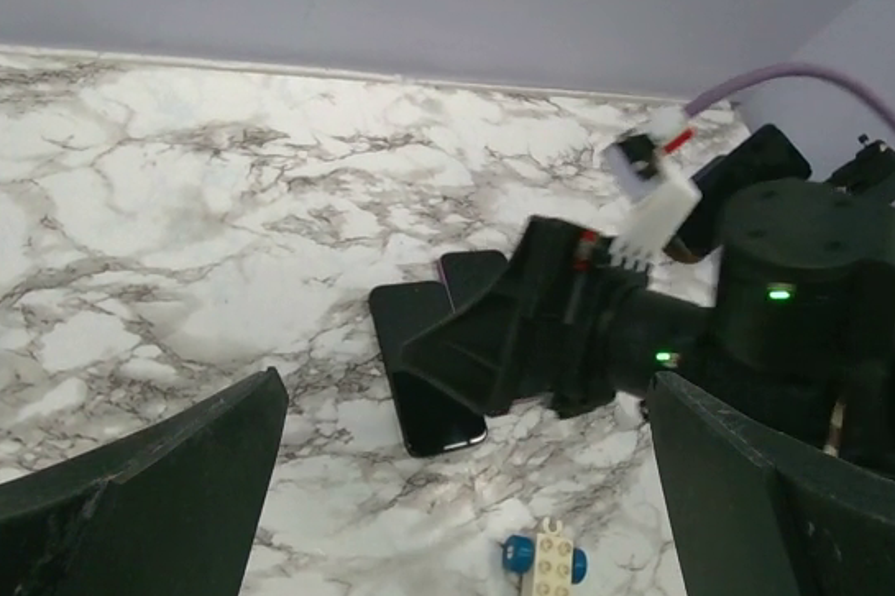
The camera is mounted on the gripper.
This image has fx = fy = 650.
How much reach is still needed along the approach axis to get level with the phone at (439, 424)?
About 17.6 cm
State whether the phone at (439, 424) appears left or right of the gripper.
Left
